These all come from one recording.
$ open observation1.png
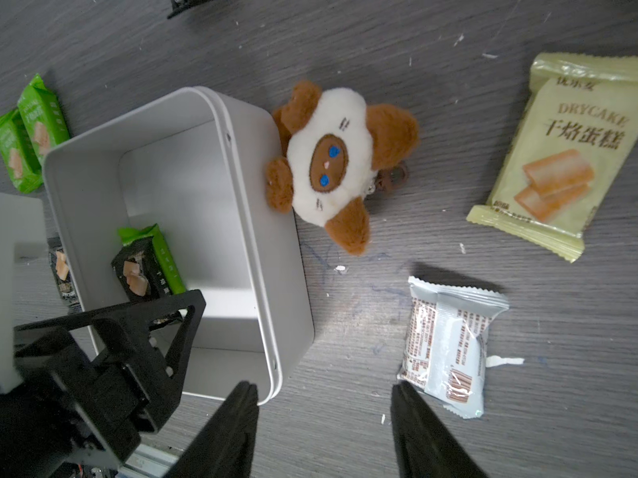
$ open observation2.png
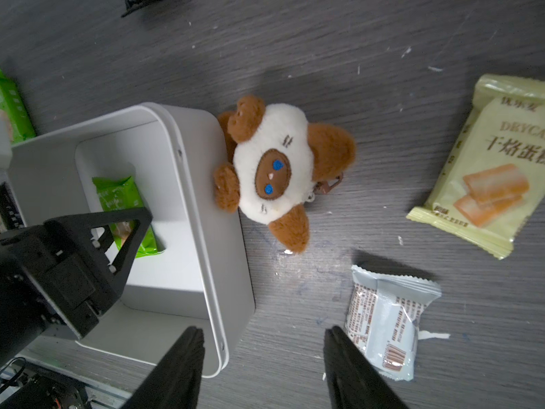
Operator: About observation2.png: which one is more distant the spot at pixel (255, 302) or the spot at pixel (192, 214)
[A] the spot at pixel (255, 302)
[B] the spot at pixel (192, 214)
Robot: [A]
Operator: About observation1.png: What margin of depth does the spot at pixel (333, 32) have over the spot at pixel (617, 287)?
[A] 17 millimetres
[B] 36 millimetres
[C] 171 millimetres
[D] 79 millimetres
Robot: [B]
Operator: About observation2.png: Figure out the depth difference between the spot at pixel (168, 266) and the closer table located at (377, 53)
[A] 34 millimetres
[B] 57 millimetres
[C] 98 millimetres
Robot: [C]
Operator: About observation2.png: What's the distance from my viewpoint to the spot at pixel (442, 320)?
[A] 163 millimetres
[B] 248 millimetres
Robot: [A]
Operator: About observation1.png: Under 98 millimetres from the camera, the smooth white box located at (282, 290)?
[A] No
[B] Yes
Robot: [A]
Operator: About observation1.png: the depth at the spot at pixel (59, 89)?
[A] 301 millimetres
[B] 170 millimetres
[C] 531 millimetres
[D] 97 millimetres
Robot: [A]
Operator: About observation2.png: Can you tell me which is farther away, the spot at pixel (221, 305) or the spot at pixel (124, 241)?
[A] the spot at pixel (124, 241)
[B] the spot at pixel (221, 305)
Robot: [A]
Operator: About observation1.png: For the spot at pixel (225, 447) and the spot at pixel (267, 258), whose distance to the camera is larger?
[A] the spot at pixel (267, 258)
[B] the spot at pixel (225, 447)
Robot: [A]
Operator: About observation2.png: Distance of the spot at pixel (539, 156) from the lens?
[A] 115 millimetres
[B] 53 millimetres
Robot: [A]
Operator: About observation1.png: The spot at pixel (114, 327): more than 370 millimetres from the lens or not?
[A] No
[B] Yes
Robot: [A]
